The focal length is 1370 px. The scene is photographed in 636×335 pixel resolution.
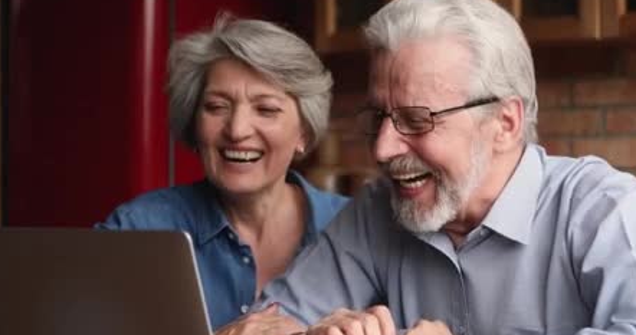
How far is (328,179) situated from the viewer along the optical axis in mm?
4258

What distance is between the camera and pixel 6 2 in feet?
13.6

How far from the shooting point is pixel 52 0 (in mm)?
3874

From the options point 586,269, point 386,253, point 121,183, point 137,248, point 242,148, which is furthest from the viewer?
point 121,183

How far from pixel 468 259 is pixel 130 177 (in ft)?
6.22

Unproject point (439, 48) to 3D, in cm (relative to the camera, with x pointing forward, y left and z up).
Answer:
(193, -17, 17)

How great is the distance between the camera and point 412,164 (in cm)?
194

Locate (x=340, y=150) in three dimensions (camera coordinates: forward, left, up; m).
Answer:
(4.43, -0.07, 0.06)

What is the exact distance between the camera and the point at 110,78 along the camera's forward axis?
12.4 ft

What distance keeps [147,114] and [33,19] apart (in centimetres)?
47

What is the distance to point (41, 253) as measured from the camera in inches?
59.7

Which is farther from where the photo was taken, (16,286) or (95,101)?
(95,101)

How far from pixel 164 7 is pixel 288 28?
649 mm

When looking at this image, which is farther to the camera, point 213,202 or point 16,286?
point 213,202

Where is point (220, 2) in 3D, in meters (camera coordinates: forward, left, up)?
(4.04, 0.29, 0.49)

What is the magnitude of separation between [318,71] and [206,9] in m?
1.40

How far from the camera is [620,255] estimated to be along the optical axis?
176 centimetres

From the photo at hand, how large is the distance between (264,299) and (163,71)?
1726mm

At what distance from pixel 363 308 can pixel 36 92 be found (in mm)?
1979

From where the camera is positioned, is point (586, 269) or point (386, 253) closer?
point (586, 269)

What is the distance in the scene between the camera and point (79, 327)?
1507 mm

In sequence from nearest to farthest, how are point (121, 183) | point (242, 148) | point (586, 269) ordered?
1. point (586, 269)
2. point (242, 148)
3. point (121, 183)

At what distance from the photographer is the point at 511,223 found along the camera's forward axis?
1951mm
